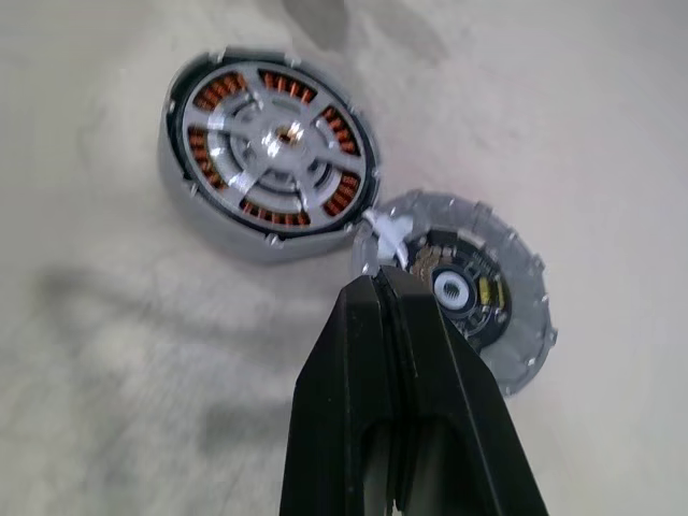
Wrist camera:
Operator: Depth of the spot at (x=69, y=324) from the viewer? Report lengths in cm. Round it.
Robot: About 15 cm.
Operator: What distance separates the spot at (x=211, y=438) from the spot at (x=425, y=253)? Report lengths in cm. Round it.
Robot: About 11 cm.
Operator: Where along the depth axis is the spot at (x=211, y=438), counting from the camera? Report lengths in cm. Round it.
Robot: About 15 cm.
Operator: So how far away from us is the spot at (x=498, y=397) in this picture? Report lengths in cm. Round it.
Robot: About 6 cm.
Operator: Given the spot at (x=153, y=443) and the spot at (x=373, y=228), return the one closer to the camera.
Robot: The spot at (x=153, y=443).
Operator: Quick one: depth of the spot at (x=533, y=289)? Report lengths in cm. Round it.
Robot: About 18 cm.
